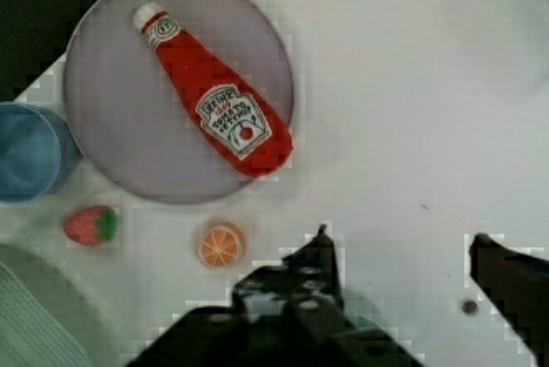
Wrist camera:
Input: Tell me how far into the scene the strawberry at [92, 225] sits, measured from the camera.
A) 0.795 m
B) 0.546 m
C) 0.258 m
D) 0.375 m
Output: B
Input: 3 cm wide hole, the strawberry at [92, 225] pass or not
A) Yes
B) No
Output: B
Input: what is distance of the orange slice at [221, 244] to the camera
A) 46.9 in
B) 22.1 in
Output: B
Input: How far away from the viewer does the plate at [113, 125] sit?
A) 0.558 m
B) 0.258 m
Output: A
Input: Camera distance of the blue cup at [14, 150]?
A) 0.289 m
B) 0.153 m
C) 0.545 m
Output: C
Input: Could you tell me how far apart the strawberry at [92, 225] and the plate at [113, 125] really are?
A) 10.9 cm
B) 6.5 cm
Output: A
